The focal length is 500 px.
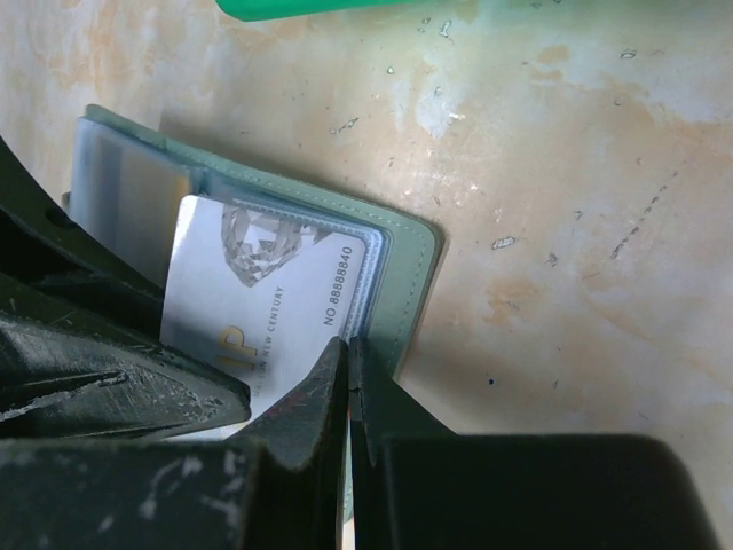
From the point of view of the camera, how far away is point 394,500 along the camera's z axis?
3.1cm

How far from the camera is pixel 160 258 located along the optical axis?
19.1cm

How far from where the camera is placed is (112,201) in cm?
20.2

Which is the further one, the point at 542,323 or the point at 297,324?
the point at 297,324

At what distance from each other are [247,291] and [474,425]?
0.247ft

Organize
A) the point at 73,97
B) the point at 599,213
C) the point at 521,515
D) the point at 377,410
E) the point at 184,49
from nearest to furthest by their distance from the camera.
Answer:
the point at 521,515 → the point at 377,410 → the point at 599,213 → the point at 184,49 → the point at 73,97

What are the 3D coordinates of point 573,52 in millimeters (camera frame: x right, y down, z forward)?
(47, -51, 112)

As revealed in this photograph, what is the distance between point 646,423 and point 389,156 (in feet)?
0.308

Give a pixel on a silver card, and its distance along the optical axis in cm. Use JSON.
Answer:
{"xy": [259, 298], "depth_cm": 14.8}

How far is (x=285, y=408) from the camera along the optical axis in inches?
3.56

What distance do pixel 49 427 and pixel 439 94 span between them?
0.146 metres

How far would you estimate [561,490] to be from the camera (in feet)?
0.104

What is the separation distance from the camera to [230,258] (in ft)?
0.477

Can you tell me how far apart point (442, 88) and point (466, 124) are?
0.012 m

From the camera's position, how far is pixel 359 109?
5.85 inches

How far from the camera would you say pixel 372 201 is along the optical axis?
0.148m

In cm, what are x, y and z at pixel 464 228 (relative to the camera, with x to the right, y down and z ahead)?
(2.6, -1.2, 13.1)

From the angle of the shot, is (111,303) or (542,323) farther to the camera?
(111,303)
